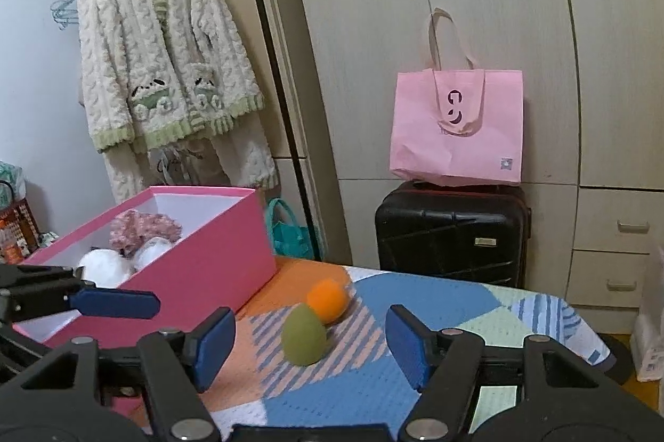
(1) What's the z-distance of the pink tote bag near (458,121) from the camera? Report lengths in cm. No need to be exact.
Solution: Approx. 83 cm.
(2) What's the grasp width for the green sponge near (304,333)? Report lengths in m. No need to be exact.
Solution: Approx. 0.04 m.
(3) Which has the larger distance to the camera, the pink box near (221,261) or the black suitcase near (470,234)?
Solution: The black suitcase.
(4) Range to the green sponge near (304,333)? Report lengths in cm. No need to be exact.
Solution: Approx. 33 cm.
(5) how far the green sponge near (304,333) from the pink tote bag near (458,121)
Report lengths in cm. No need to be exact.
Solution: Approx. 69 cm.
